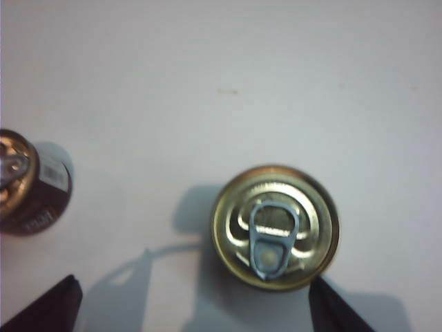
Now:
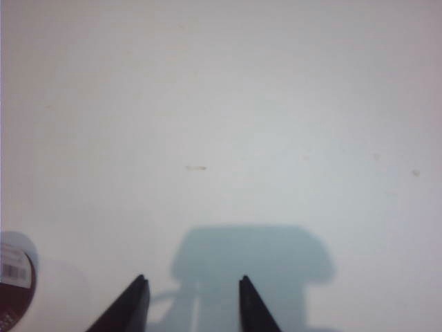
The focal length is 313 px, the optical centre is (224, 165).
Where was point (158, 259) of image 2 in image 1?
[188, 174]
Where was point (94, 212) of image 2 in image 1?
[127, 128]
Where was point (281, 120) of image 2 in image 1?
[318, 47]
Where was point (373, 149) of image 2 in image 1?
[411, 81]
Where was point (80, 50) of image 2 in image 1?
out of view
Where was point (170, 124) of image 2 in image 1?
[202, 47]
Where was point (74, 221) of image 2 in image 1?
[107, 135]
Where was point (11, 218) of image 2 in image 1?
[46, 129]
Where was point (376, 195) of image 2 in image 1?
[409, 126]
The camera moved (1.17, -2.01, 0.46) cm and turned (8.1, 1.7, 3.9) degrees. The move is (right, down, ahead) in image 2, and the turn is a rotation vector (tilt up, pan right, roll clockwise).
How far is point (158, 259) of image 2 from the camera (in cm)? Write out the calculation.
In image 1: (188, 174)
Lens distortion: small
With the camera's turn undone = (188, 174) rotated by (-8.1, -1.7, -3.9) degrees = (180, 222)
Parallax in y = 222 − 259 = -37 px
Pixels from centre = 222 − 165 = 57 px
Depth = (focal length × move down − pixels from centre × move ahead) / parallax = (313 × (-2.01) − 57 × 0.46) / (-37) = (-629.13 − 26.22) / (-37) = -655.35 / (-37) = 17.7 cm
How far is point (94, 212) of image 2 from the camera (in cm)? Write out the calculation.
In image 1: (127, 128)
Lens distortion: small
With the camera's turn undone = (127, 128) rotated by (-8.1, -1.7, -3.9) degrees = (116, 179)
Parallax in y = 179 − 212 = -33 px
Pixels from centre = 179 − 165 = 14 px
Depth = (focal length × move down − pixels from centre × move ahead) / parallax = (313 × (-2.01) − 14 × 0.46) / (-33) = (-629.13 − 6.44) / (-33) = -635.57 / (-33) = 19.3 cm
